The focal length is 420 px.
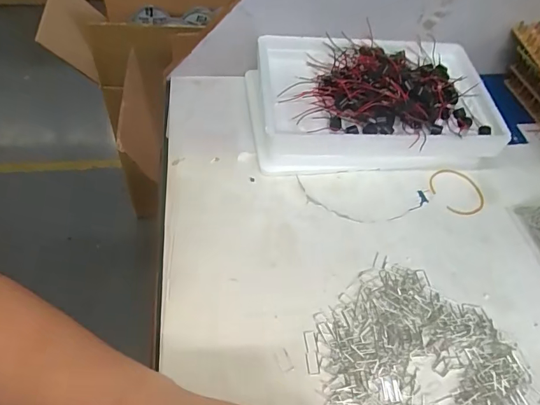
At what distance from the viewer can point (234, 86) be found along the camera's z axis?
20.00 inches

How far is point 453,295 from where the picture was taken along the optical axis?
34.2 centimetres

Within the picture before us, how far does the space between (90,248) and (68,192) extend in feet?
0.608

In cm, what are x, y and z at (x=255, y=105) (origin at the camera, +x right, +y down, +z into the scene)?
(-1.9, -12.2, 52.5)

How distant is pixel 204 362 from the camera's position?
0.295 meters

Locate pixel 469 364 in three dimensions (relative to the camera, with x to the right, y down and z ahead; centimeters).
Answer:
(14.5, 11.8, 30.5)

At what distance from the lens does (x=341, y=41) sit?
48.1 centimetres

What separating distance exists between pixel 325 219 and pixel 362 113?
111 mm

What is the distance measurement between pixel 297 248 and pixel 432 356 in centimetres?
13.2

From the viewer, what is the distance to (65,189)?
127.1 centimetres

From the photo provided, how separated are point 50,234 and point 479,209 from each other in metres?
1.182

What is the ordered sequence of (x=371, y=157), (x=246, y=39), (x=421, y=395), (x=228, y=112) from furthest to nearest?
(x=228, y=112) → (x=246, y=39) → (x=371, y=157) → (x=421, y=395)

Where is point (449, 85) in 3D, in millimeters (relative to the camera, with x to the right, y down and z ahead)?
(187, -122, 438)

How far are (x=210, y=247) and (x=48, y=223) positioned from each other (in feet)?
3.485

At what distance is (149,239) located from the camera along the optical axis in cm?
125.6

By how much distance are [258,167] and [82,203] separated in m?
1.017

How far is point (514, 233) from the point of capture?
39.2 cm

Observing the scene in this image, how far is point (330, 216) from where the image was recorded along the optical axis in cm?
38.4

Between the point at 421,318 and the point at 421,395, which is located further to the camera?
the point at 421,318

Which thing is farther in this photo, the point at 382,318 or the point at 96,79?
the point at 96,79

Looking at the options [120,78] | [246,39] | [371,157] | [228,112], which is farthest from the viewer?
[120,78]

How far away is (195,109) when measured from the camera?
1.715ft

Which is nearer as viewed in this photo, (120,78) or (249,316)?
(249,316)
